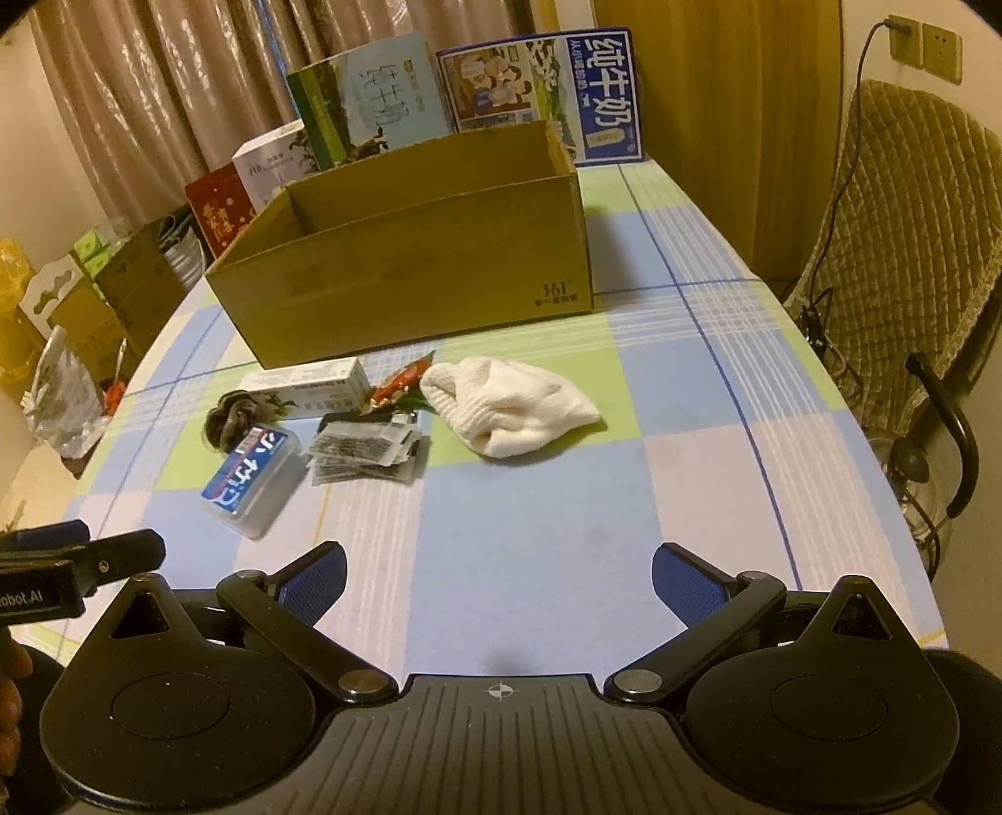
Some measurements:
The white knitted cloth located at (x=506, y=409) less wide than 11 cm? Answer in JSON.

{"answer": true}

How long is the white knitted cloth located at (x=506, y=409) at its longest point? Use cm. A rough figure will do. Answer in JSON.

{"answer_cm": 10}

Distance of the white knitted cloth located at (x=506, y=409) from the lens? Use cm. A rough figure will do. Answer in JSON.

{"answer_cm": 29}

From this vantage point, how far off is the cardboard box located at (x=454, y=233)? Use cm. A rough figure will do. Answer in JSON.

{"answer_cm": 34}

